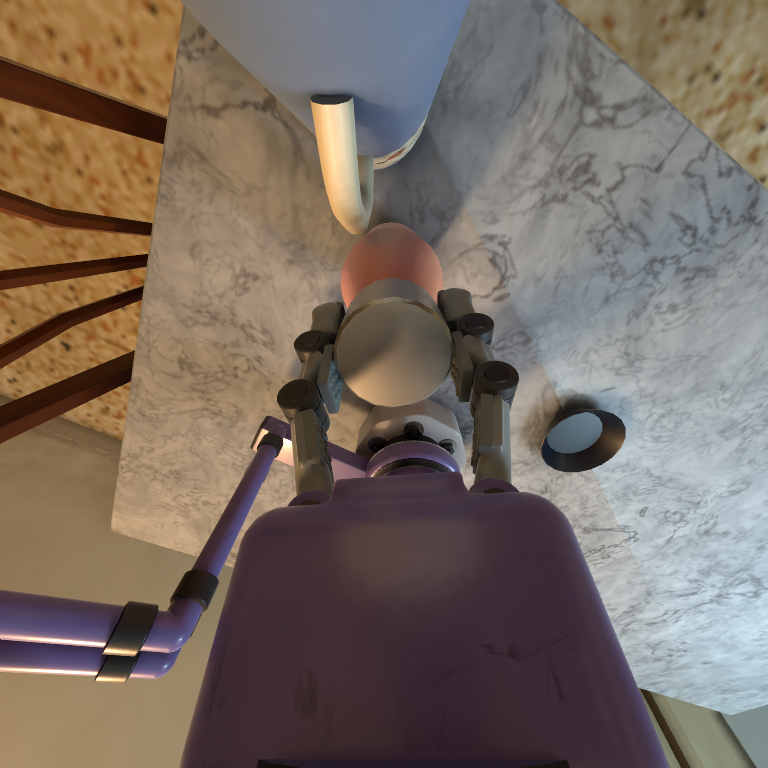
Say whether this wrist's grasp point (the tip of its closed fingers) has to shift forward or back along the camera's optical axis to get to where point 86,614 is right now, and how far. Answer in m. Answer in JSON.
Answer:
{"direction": "forward", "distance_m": 0.029}

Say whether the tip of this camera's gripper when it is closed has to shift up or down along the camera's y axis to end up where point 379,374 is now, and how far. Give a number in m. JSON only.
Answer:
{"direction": "down", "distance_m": 0.019}

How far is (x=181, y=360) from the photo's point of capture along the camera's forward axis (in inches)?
15.77

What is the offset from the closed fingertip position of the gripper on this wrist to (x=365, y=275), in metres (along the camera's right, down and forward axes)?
(-0.013, -0.031, 0.024)

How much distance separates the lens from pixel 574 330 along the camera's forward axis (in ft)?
1.210

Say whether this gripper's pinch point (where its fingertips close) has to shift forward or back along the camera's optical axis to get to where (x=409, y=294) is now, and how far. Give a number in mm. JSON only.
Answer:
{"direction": "back", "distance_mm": 25}

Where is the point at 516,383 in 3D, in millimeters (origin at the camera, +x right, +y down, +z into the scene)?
(39, 0, 90)

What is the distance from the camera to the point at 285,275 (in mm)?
345

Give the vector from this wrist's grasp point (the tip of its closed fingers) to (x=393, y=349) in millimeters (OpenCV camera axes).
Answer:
(0, 11, -24)

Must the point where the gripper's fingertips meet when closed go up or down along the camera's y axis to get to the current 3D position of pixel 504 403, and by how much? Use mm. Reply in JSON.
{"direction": "down", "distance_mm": 28}

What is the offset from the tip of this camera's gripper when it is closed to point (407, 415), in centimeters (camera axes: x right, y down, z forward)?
(2.5, 6.1, 25.2)

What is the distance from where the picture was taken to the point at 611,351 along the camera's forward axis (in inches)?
14.99

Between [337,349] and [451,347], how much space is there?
3.9 centimetres

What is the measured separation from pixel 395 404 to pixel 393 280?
48mm

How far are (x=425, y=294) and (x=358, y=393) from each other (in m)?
0.045

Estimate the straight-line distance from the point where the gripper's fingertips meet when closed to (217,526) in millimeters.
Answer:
208

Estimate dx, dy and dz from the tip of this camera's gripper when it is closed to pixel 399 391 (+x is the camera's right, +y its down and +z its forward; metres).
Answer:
(0.002, 0.025, -0.016)

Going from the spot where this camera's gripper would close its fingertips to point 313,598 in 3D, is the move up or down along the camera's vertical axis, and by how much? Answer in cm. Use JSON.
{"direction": "down", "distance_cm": 5.6}

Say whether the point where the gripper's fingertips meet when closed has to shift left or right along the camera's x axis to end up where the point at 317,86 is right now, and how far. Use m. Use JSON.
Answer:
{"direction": "left", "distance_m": 0.023}

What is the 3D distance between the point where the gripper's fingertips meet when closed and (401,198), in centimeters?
24.1
